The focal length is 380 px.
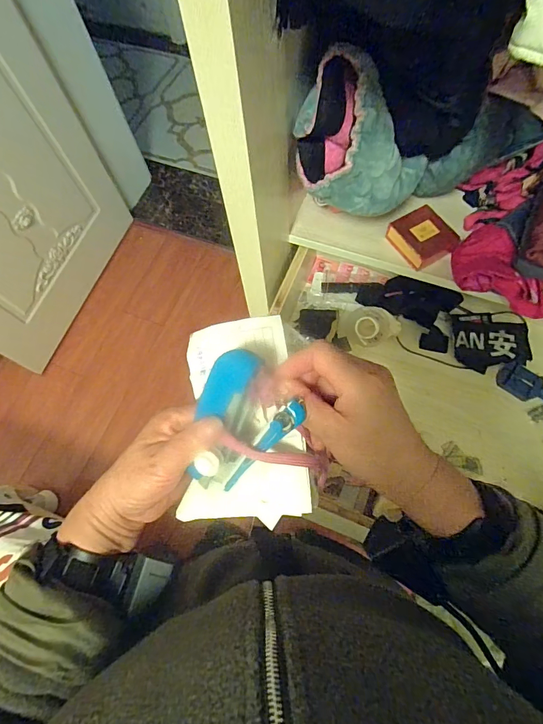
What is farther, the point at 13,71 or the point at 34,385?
the point at 34,385

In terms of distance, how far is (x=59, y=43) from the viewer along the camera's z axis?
1.233m

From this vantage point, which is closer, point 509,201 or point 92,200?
point 509,201

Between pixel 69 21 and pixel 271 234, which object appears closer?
pixel 271 234

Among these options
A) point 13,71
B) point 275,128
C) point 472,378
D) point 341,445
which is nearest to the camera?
point 341,445

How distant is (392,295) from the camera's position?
2.214ft

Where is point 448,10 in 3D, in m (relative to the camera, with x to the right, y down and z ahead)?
(0.178, -0.353, 0.379)

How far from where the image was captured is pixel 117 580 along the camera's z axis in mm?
285

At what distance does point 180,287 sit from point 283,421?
1389 mm

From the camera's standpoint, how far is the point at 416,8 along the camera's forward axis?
383 millimetres

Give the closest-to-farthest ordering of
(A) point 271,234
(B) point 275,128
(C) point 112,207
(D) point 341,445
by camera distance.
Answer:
(D) point 341,445, (B) point 275,128, (A) point 271,234, (C) point 112,207

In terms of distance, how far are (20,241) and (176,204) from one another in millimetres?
745

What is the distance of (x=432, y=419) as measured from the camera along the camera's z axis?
614 millimetres

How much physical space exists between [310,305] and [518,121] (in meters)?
0.382

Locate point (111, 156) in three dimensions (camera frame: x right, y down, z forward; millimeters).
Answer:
(-655, -842, 1551)

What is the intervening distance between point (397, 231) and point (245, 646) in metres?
0.540

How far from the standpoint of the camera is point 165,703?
184 mm

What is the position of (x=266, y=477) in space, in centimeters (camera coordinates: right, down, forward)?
(-0.4, 8.5, 27.9)

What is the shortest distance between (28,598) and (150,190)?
1.846 metres

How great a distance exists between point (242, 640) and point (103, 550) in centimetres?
13.8

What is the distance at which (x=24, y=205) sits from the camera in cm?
117.7

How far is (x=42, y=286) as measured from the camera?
4.336 feet

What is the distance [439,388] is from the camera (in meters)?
0.632
